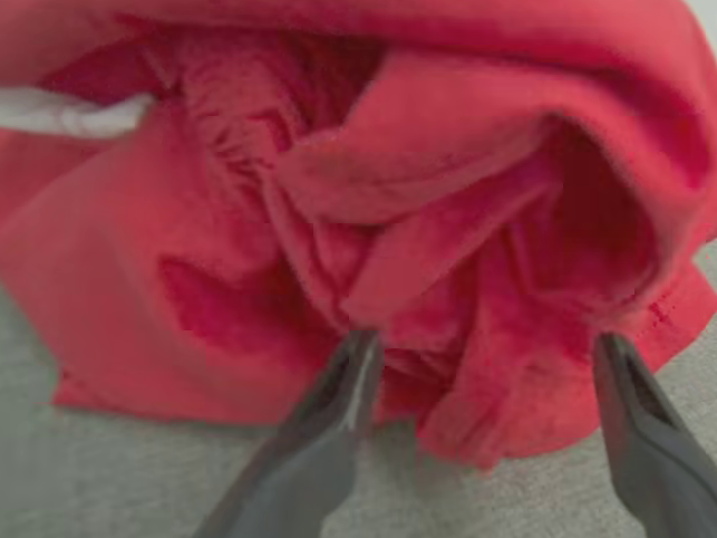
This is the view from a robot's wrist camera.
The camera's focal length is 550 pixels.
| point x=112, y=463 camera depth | 13.5 centimeters |
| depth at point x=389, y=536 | 12.1 centimeters |
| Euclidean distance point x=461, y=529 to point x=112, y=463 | 8.1 centimeters |
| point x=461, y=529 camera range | 12.2 centimeters |
